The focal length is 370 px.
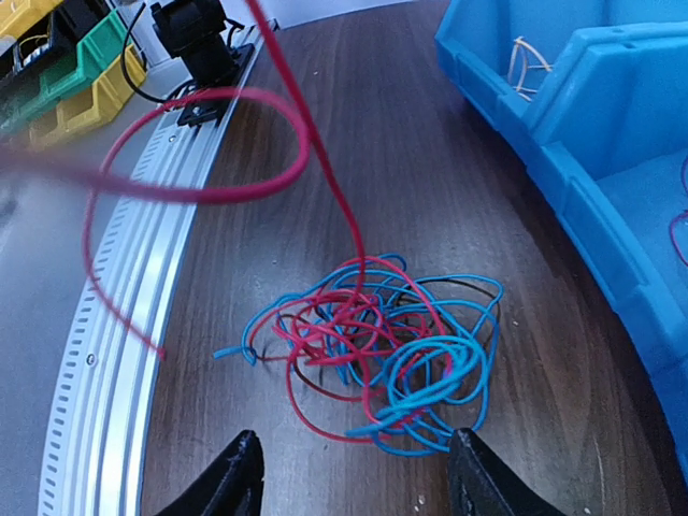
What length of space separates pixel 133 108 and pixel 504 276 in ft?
1.997

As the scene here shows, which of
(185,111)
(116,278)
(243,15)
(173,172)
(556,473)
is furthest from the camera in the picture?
(243,15)

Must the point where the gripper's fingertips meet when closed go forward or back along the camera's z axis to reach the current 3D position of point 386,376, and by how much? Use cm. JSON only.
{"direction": "forward", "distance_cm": 9.9}

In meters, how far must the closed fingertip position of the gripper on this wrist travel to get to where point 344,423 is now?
0.103

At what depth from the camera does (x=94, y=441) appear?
0.210m

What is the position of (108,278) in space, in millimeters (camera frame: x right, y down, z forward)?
(-232, 22, 298)

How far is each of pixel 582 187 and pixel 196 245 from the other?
28.4cm

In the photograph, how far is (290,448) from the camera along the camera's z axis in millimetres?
186

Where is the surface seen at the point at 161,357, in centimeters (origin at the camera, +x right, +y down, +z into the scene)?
(-13.9, 7.5, 23.9)

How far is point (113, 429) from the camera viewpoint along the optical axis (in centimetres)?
21.4

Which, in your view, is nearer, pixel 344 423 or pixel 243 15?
pixel 344 423

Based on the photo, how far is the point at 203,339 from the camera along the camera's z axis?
23.9 centimetres

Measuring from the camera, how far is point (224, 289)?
10.14 inches

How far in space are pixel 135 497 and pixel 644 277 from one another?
331mm

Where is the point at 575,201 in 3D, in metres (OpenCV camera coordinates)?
(0.127, -0.030, 0.176)

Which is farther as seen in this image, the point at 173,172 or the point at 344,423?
the point at 173,172

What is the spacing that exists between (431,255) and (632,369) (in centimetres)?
14.7

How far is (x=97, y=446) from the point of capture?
0.207 metres

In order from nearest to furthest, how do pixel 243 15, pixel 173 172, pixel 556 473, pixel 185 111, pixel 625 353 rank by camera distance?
1. pixel 556 473
2. pixel 625 353
3. pixel 173 172
4. pixel 185 111
5. pixel 243 15

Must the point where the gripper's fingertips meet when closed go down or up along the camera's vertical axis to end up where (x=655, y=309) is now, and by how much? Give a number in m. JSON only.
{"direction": "up", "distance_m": 0.030}

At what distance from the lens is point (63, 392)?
9.46 inches

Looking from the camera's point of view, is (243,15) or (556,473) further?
(243,15)

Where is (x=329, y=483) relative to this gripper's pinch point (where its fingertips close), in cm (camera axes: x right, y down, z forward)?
(-1.2, 6.8, 7.9)

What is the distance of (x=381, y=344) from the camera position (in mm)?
203

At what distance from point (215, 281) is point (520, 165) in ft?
0.818

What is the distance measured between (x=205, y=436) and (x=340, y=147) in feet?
0.822

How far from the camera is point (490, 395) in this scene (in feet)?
0.580
